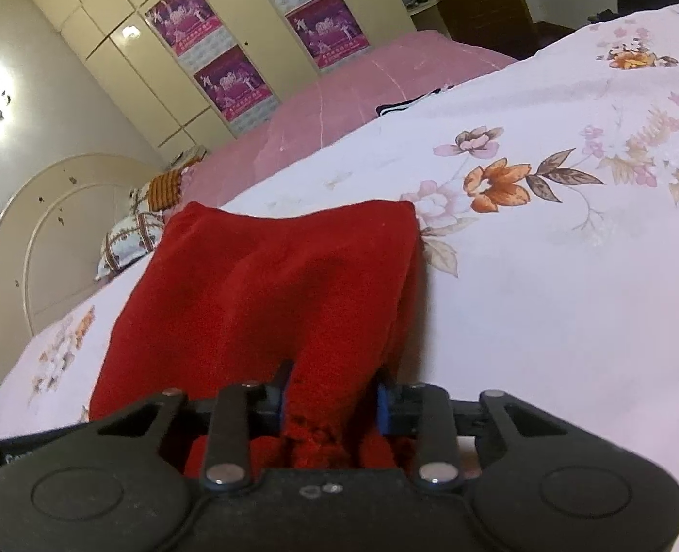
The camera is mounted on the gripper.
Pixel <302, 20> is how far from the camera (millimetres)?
1904
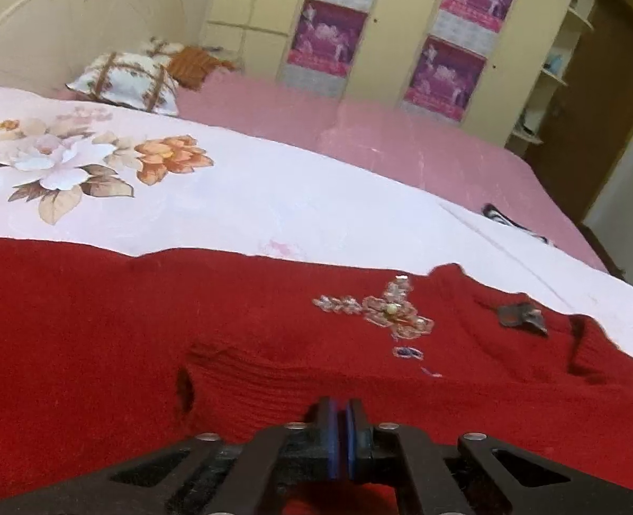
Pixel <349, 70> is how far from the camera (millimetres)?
2217
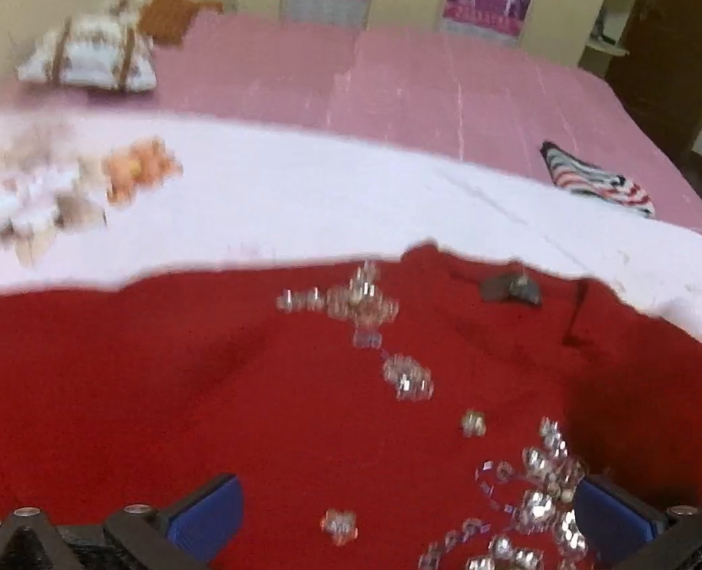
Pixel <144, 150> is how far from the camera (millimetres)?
393
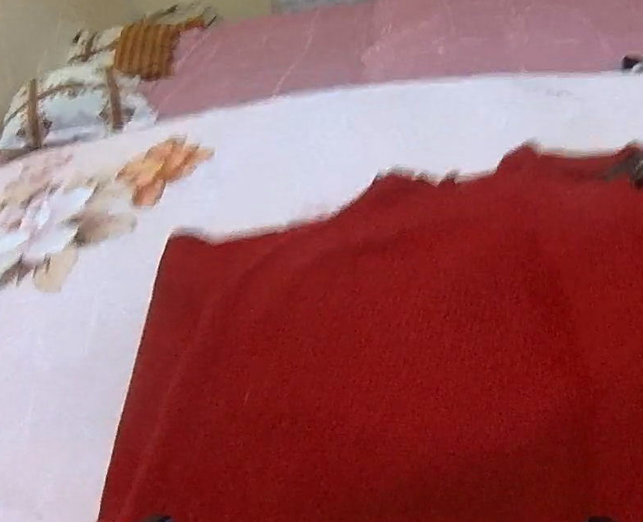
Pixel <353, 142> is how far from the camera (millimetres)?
373
